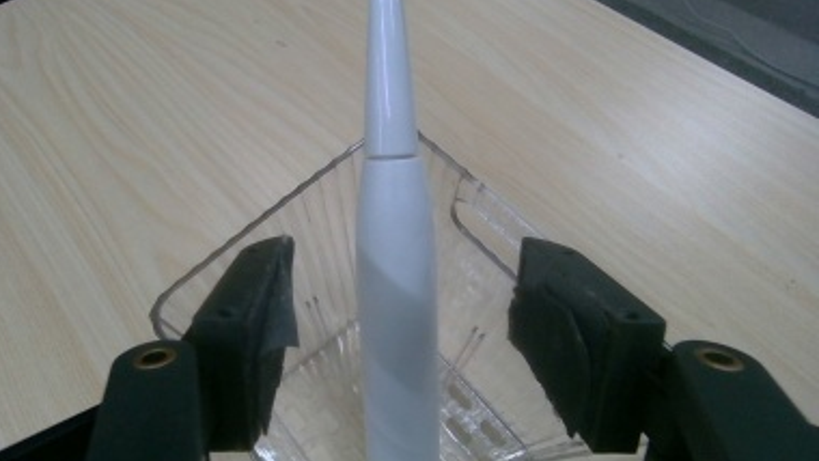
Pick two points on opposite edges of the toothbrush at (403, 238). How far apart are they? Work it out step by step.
Physical size ≈ 2.1 cm
Opposite edges: (357, 241), (434, 237)
Apparent size = √((434 − 357)² + (241 − 237)²) = 77 px
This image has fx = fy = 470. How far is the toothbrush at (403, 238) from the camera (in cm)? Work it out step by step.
Distance from the camera = focal length × physical size ÷ apparent size = 470 × 2.1 ÷ 77 = 12.8 cm
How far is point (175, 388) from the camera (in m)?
0.060
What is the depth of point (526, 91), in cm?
30.6
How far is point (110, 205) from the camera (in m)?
0.268
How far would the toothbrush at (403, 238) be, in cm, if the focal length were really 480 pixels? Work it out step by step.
Distance from the camera = focal length × physical size ÷ apparent size = 480 × 2.1 ÷ 77 = 13.1 cm
